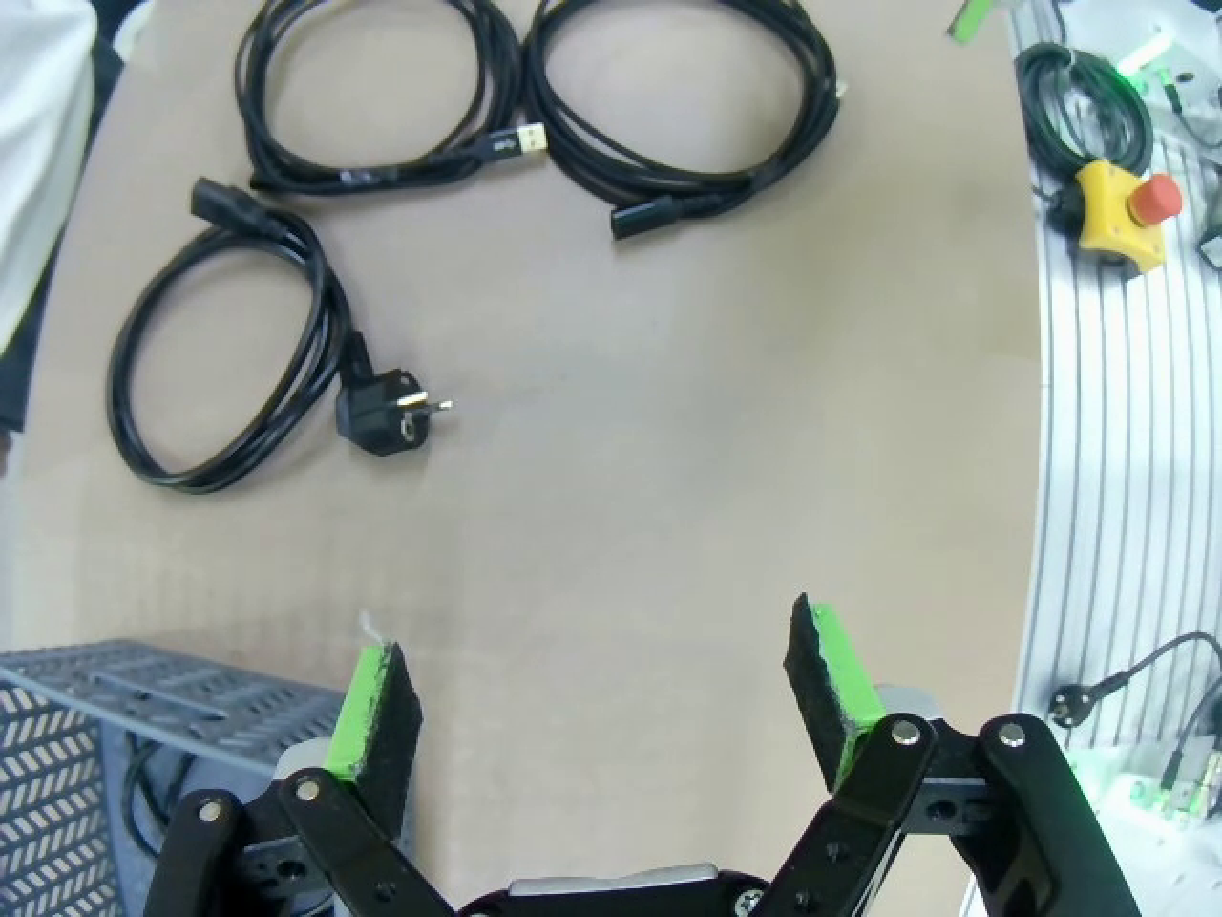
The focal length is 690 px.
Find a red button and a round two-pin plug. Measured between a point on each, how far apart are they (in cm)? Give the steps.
Red button: pixel (1158, 199), depth: about 38.6 cm
Round two-pin plug: pixel (382, 413), depth: about 29.3 cm
Offset in the image plane: about 55.2 cm
Depth offset = 38.6 - 29.3 = 9.3 cm
Total distance = sqrt(offset in the image plane^2 + depth offset^2) = sqrt(55.2^2 + 9.3^2) = 56.0 cm
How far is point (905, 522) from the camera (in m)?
0.321
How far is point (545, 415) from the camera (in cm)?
32.4
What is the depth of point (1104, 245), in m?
0.440
